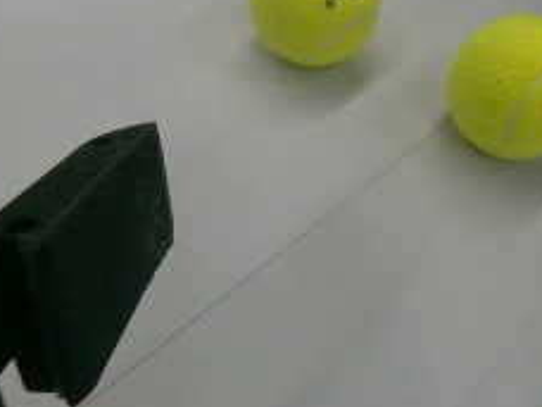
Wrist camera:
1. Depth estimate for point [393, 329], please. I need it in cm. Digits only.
19.2
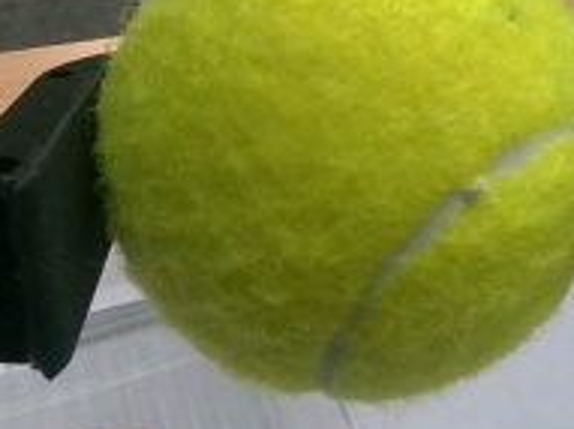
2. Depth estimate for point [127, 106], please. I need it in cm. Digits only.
6.5
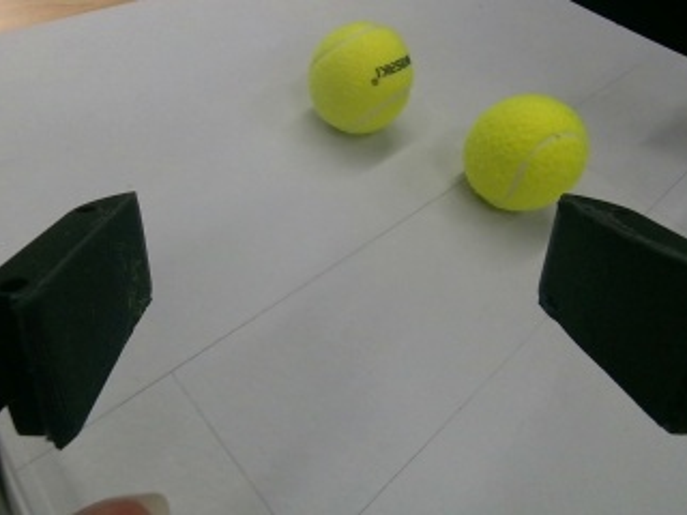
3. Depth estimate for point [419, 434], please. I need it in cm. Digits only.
19.6
